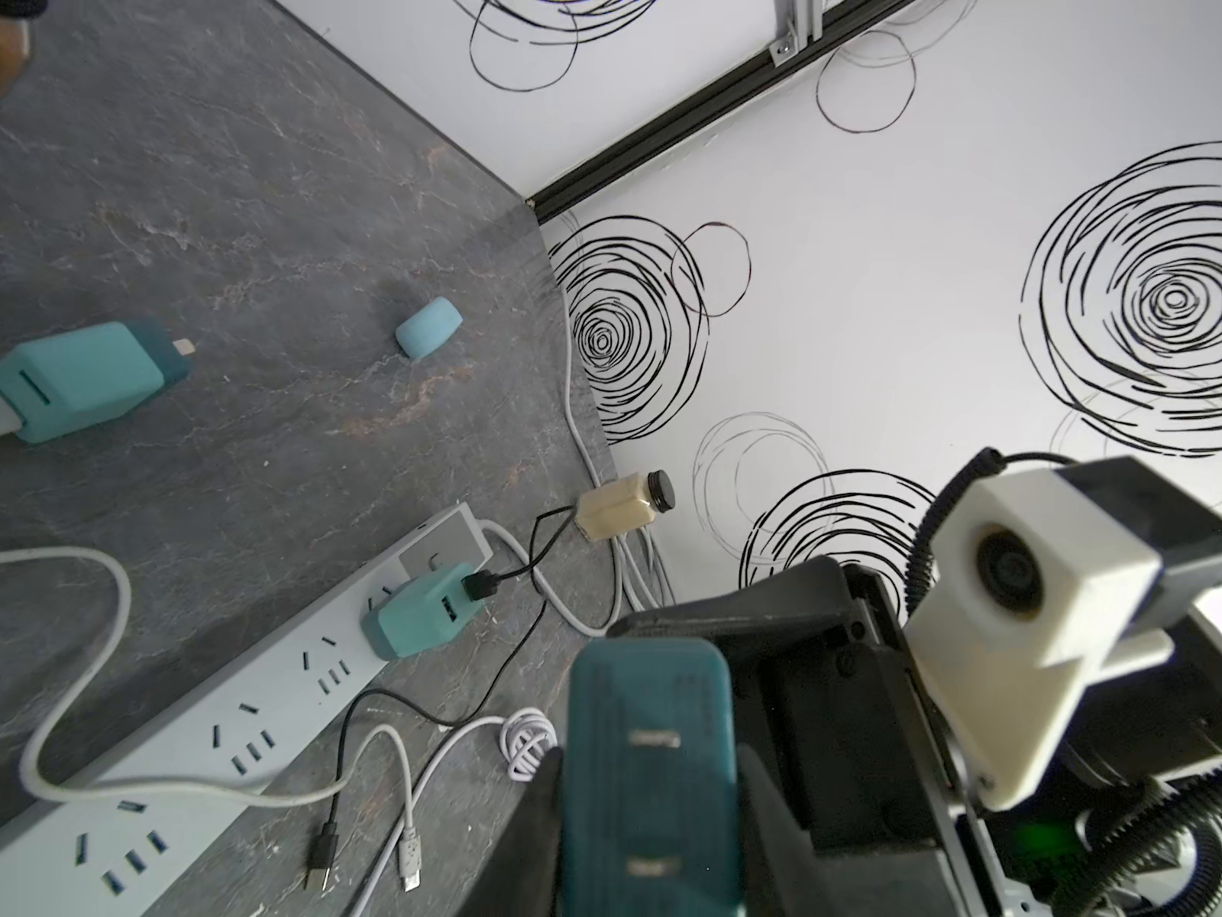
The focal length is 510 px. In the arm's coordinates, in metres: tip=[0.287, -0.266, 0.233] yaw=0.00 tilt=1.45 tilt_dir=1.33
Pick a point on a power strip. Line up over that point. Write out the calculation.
Power strip: pixel (78, 857)
Spot straight below the gripper: (74, 873)
Gap right in the image ≈ -0.002 m
Gap up in the image ≈ 0.003 m
Image right, in the arm's axes = (cos(yaw), sin(yaw)) = (cos(0.00), sin(0.00)) = (1.000, 0.000)
Image up, in the arm's axes = (-sin(yaw), cos(yaw)) = (0.000, 1.000)
Move = gap right × image right + gap up × image up = -0.002 × (1.000, 0.000) + 0.003 × (0.000, 1.000) = (-0.002, 0.003) m
New position = tip + move = (0.287, -0.266) + (-0.002, 0.003) = (0.285, -0.263) m
Distance to move = √((-0.002)² + 0.003²) = 0.004 m
Already lined up (within 0.02 m)? 0.004 < 0.02, so yes
